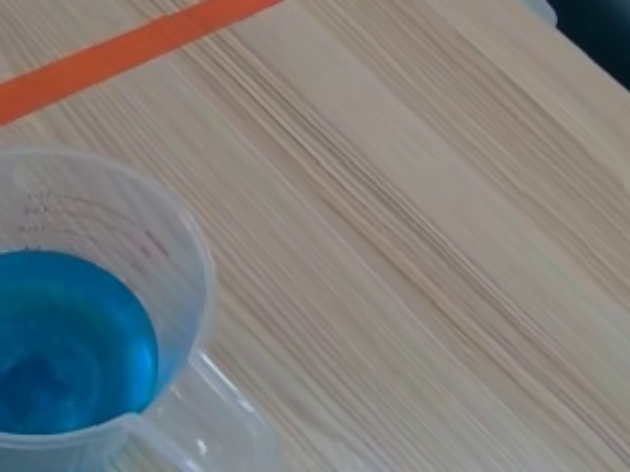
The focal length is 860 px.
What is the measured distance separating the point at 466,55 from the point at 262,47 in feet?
0.42

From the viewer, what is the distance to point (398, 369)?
0.37m

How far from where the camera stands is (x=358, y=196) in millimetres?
417

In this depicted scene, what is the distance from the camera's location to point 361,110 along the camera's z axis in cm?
44.7

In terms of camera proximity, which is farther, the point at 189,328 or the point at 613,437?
the point at 613,437

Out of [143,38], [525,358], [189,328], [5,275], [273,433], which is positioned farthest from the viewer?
[143,38]

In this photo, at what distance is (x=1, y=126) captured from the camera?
375 mm

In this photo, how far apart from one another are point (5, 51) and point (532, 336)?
0.907 feet

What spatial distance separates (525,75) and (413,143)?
10.8cm

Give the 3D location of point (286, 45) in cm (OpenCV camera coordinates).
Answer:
(-1.5, -10.2, 45.5)

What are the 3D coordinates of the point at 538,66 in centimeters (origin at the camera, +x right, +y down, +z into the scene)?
(13.8, -10.4, 51.5)

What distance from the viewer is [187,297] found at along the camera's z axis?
0.28 meters

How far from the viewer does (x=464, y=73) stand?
48.8 cm

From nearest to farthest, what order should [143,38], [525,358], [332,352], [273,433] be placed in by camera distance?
[273,433] < [332,352] < [525,358] < [143,38]

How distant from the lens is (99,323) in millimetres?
319

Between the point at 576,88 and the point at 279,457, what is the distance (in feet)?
1.00

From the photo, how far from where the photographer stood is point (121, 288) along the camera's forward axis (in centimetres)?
31.5

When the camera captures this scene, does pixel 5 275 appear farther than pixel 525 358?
No

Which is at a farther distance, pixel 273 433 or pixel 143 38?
pixel 143 38

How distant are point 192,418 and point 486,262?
7.86 inches

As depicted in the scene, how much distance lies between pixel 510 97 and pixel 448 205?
0.10m

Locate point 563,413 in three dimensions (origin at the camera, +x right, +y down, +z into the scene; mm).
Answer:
(111, 79, 388)

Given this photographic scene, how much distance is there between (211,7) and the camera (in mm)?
452
